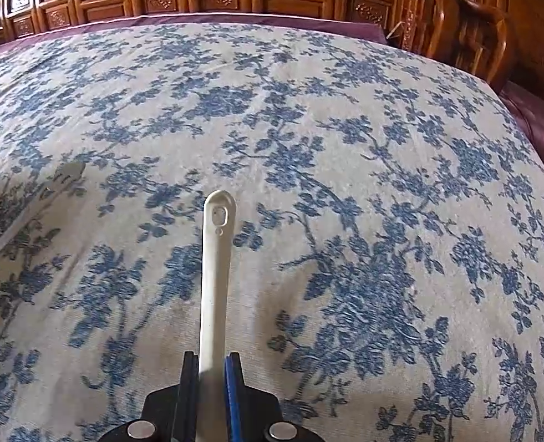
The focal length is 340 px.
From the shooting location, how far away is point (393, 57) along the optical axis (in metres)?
0.434

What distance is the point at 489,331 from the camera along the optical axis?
15.7cm

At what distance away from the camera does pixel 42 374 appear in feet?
0.396

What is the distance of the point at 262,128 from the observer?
26.1 cm

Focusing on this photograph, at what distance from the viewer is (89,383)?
0.122 metres

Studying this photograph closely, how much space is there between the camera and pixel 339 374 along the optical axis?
0.137 meters

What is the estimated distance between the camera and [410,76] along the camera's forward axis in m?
0.387

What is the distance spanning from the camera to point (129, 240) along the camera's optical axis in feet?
0.586

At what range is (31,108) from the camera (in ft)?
0.982

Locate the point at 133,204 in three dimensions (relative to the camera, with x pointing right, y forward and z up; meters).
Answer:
(-0.084, 0.198, 0.012)

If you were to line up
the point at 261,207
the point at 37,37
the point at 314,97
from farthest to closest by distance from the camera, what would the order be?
the point at 37,37 > the point at 314,97 > the point at 261,207

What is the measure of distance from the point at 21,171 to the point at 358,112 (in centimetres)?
29.3

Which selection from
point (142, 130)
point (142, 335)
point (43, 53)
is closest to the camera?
point (142, 335)

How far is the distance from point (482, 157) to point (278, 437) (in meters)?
0.309

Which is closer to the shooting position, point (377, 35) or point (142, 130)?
point (142, 130)

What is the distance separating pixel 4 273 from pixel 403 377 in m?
0.227

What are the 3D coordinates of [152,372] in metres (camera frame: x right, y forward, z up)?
(-0.051, 0.130, -0.065)

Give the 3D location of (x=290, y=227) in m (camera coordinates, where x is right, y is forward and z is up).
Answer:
(0.010, 0.193, -0.004)

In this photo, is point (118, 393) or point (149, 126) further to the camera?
point (149, 126)

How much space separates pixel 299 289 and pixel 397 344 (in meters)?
0.056

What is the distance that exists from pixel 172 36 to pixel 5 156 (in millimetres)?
309

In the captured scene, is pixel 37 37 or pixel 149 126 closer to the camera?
pixel 149 126

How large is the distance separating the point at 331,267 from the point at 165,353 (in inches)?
3.69
